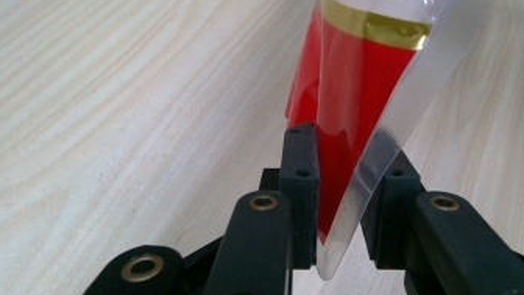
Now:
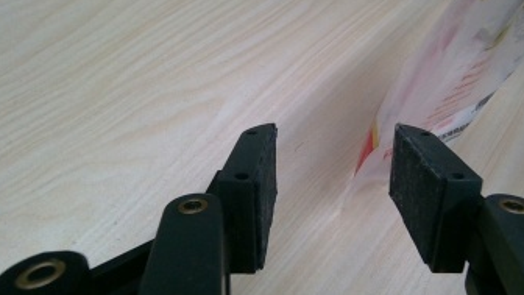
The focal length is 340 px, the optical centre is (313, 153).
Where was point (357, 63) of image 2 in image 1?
[247, 98]
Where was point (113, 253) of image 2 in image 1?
out of view
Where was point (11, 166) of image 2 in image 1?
out of view
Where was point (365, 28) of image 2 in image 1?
[254, 48]
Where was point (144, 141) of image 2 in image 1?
out of view
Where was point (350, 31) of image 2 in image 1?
[234, 55]
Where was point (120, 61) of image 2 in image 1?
out of view
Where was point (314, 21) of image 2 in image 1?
[186, 47]
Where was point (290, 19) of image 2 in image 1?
[153, 49]
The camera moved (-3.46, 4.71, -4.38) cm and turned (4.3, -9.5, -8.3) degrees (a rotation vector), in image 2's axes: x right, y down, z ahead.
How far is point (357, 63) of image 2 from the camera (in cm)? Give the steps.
In image 1: (247, 98)
Lens distortion: small
Corrected for the turn = (247, 98) rotated by (-4.3, 9.5, 8.3) degrees = (311, 120)
Parallax in y = 120 - 63 = 57 px
Pixels from centre = 120 - 153 = -33 px
Depth = (focal length · move down - pixels from centre · move ahead) / parallax = (340 · 4.71 - (-33) · (-4.38)) / 57 = (1601.4 - 144.54) / 57 = 1456.86 / 57 = 25.6 cm
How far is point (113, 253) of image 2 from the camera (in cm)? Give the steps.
In image 1: out of view, so can't triangulate
Depth by eye ≈ 16.4 cm
